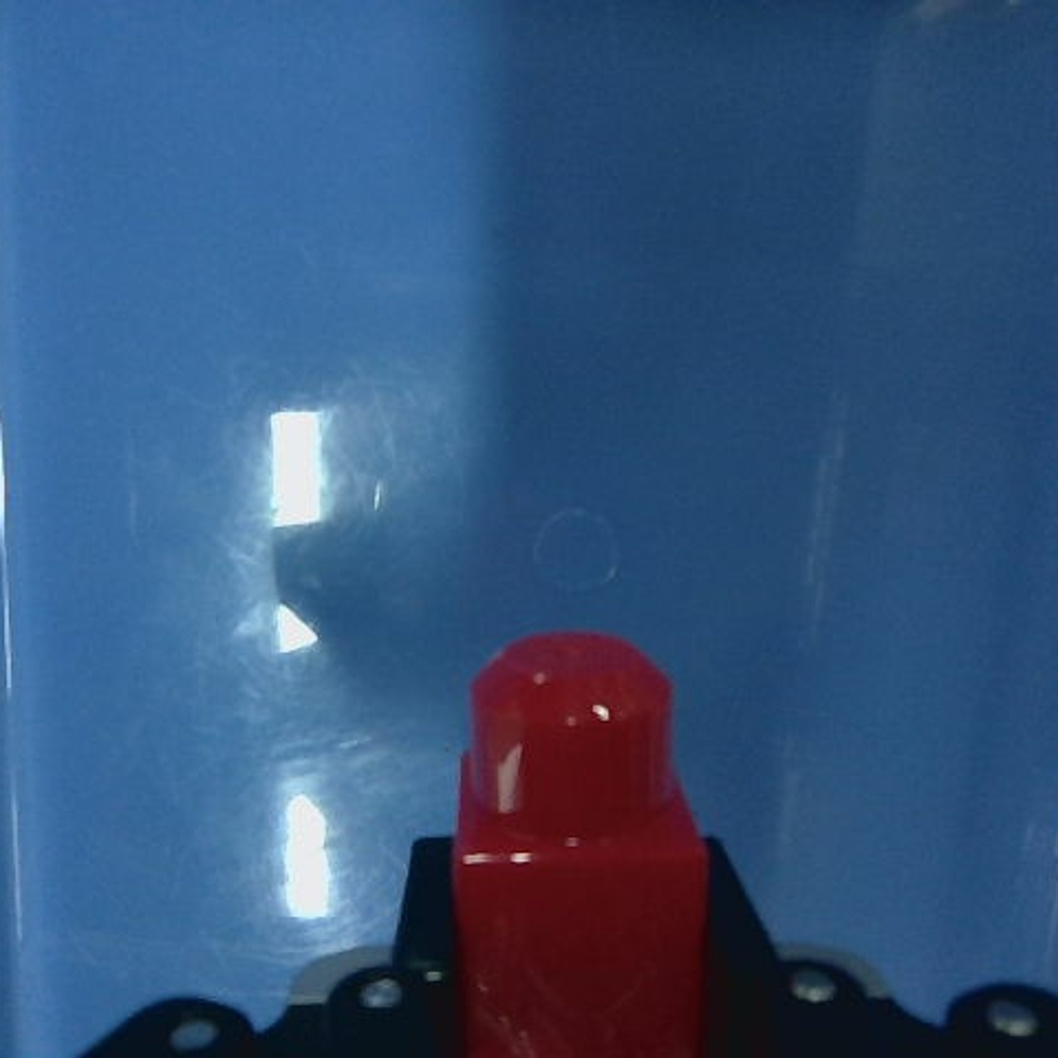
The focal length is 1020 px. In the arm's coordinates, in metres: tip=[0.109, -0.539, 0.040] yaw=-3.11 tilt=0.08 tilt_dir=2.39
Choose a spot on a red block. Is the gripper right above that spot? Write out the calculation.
Red block: at (580, 854)
Spot straight below the gripper: (565, 899)
Gap right in the picture: about -0.002 m
Gap up in the picture: about 0.023 m
Picture right, in the arm's axes = (cos(yaw), sin(yaw)) = (cos(-3.11), sin(-3.11)) = (-1.000, -0.032)
Picture up, in the arm's axes = (-sin(yaw), cos(yaw)) = (0.032, -1.000)
Move = gap right * picture right + gap up * picture up = -0.002 * (-1.000, -0.032) + 0.023 * (0.032, -1.000) = (0.003, -0.023) m
Goal = tip + move = (0.109, -0.539) + (0.003, -0.023) = (0.112, -0.562) m
Distance to move = sqrt(0.003^2 + (-0.023)^2) = 0.023 m
Lined up (within 0.02 m)? 0.023 >= 0.02, so no
